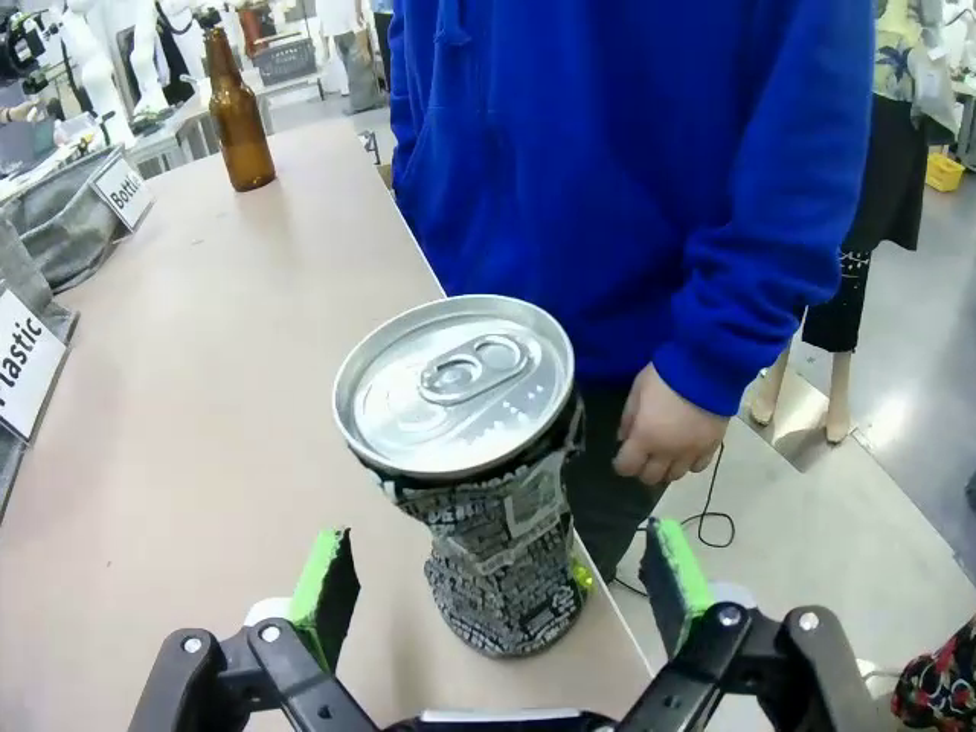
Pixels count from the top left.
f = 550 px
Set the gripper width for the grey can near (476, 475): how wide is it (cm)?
4.0cm.

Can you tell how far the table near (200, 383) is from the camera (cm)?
30.5cm.

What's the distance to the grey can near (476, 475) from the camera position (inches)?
3.9in.

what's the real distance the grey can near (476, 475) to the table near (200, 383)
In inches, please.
10.7in.

